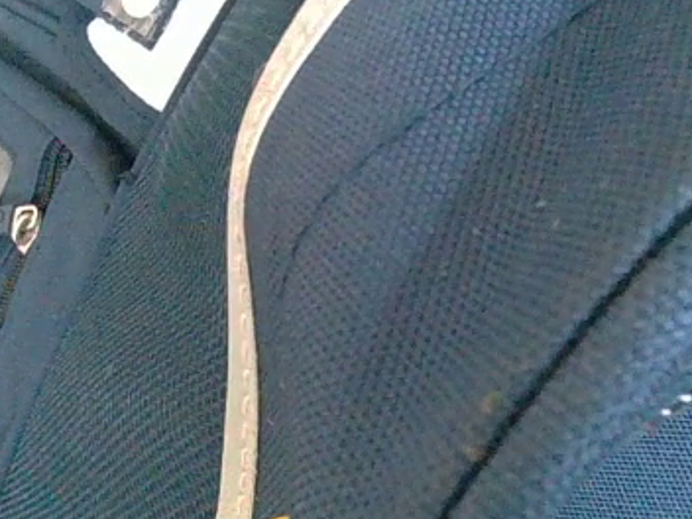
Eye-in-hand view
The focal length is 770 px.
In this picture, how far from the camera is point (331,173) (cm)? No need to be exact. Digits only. 10
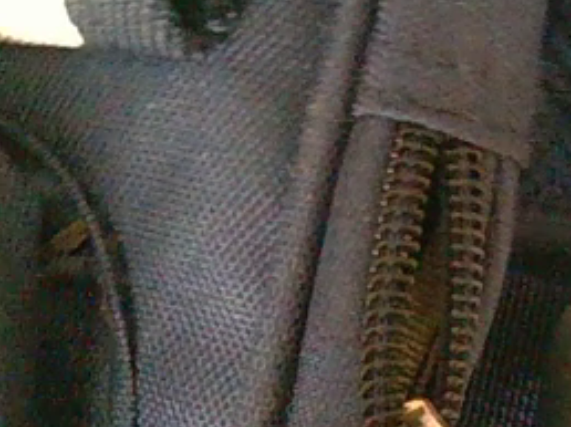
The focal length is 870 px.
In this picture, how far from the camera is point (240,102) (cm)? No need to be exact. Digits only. 9
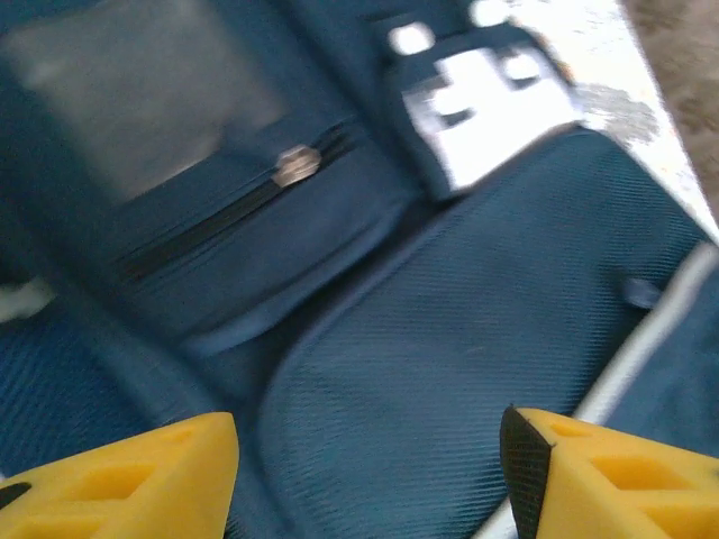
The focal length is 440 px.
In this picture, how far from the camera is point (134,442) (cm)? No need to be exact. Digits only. 8
